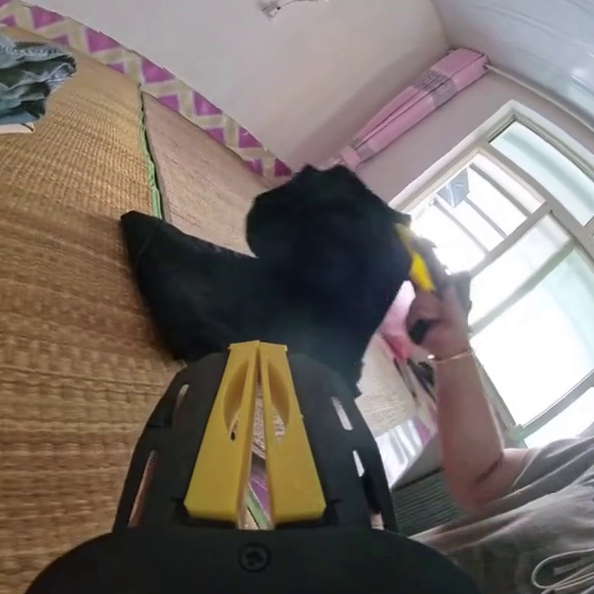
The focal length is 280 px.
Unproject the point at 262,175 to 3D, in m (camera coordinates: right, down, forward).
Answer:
(-0.291, -1.143, 2.548)

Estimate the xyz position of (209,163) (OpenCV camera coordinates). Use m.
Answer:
(-0.387, -0.637, 1.225)

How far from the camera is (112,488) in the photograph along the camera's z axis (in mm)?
140

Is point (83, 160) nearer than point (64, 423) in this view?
No

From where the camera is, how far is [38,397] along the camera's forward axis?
0.458 ft

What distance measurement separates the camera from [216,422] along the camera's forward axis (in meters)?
0.08

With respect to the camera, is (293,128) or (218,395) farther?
(293,128)

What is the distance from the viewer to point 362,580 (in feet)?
0.12

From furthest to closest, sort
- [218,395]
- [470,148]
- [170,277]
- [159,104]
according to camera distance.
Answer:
[470,148], [159,104], [170,277], [218,395]

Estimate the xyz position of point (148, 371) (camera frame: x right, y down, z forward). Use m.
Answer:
(-0.146, 0.070, 0.246)

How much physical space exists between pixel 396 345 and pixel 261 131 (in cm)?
200.8

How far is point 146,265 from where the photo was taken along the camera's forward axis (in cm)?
32.0

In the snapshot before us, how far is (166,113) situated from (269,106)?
0.97 meters

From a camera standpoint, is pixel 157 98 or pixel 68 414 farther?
pixel 157 98

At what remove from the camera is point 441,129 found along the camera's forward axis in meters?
2.19

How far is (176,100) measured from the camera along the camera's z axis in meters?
1.71

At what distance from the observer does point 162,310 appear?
0.29m

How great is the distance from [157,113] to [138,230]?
1.39 meters

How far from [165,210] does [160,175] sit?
0.18 metres

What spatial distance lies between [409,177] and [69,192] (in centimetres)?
250.8

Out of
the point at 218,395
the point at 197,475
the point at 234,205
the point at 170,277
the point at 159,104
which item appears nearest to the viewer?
the point at 197,475

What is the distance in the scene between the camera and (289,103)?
2149 mm

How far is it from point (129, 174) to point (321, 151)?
8.188 ft
